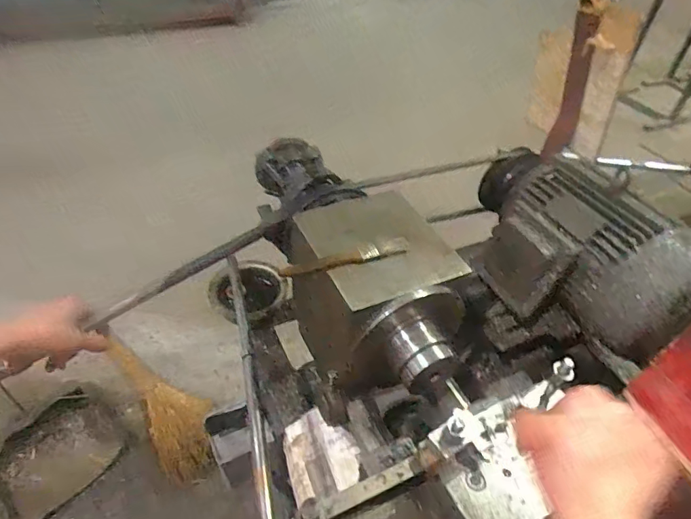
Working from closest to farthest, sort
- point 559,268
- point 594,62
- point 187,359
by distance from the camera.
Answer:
point 559,268, point 594,62, point 187,359

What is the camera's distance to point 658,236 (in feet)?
2.116

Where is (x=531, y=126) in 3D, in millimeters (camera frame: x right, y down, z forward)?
(417, -298, 1066)

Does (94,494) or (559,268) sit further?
(94,494)

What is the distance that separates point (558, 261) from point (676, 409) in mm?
224

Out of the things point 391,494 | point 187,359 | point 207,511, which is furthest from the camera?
point 187,359

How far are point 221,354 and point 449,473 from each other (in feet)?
4.377

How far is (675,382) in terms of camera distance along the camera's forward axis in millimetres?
511

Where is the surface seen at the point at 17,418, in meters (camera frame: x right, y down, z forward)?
(-0.951, 0.460, 1.377)

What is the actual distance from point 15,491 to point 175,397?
455 millimetres

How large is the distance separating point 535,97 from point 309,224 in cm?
70.0

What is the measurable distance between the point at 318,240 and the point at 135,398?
1.227 m

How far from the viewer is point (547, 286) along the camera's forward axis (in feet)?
2.240

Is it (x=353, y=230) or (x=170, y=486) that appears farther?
(x=170, y=486)

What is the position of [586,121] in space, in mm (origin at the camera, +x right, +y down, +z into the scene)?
(482, -274, 947)

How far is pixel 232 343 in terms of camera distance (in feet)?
5.724

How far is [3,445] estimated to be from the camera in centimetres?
132.7

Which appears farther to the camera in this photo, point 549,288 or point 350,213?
point 549,288

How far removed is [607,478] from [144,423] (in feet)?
4.753

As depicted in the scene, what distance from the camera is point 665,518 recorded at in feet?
1.729

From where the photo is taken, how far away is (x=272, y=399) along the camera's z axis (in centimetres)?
76.8

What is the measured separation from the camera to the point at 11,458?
4.330 ft

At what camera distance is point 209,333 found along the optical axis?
177.7 centimetres
